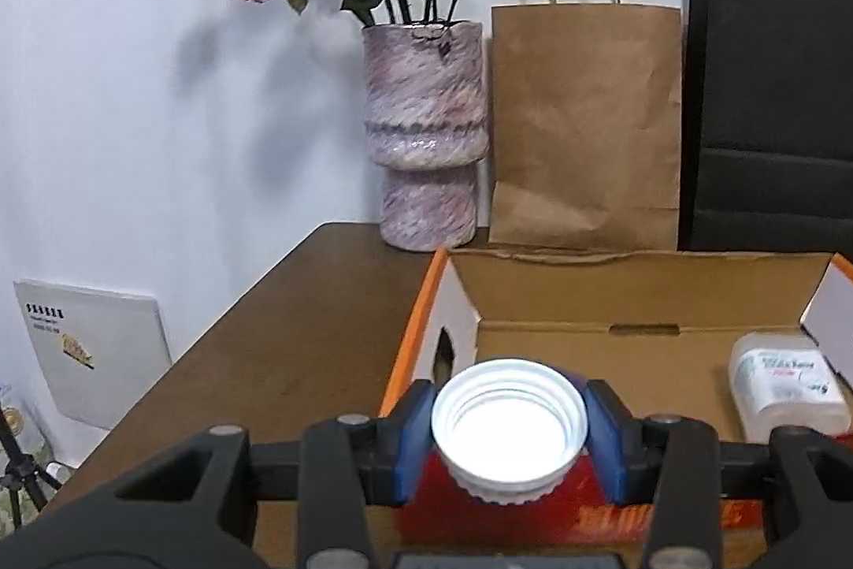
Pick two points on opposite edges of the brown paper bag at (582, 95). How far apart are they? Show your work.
Real size ~ 21.0 cm
Opposite edges: (493, 95), (680, 96)
Size in the image = sqrt((680 - 493)**2 + (96 - 95)**2) = 187 px
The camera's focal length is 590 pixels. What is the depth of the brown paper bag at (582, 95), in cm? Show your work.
Depth = focal length * real size / size in the image = 590 * 21.0 / 187 = 66.3 cm
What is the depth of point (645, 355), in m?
0.451
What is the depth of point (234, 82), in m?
0.716
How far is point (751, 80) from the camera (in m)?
0.547
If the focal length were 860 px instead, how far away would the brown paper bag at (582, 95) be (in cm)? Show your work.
Depth = focal length * real size / size in the image = 860 * 21.0 / 187 = 96.6 cm
